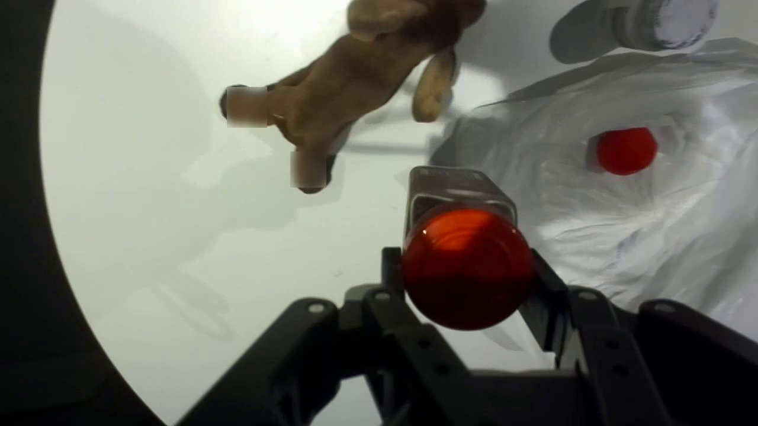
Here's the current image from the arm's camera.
Prompt: Give your best guess for how wide the red lid at pixel (466,255) is. No need to be exact.
Response: Roughly 4 centimeters.

Prompt: What distance is the white plastic bag from the camera at? No need to be exact.
Response: Roughly 43 centimeters.

